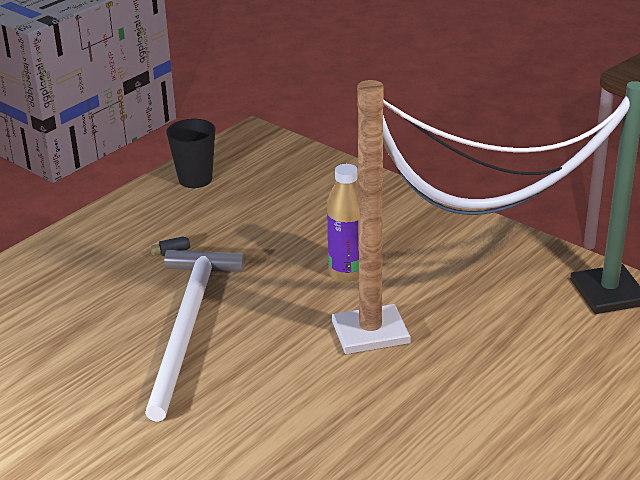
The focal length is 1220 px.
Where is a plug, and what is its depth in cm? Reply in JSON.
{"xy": [170, 245], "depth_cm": 175.7}
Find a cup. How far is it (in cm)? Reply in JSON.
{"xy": [192, 151], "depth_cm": 187.4}
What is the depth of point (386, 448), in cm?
142.9
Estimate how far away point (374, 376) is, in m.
1.536
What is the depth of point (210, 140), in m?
1.881
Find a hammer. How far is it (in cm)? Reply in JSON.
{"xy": [186, 318], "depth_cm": 160.3}
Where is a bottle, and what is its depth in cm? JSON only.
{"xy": [343, 225], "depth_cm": 165.3}
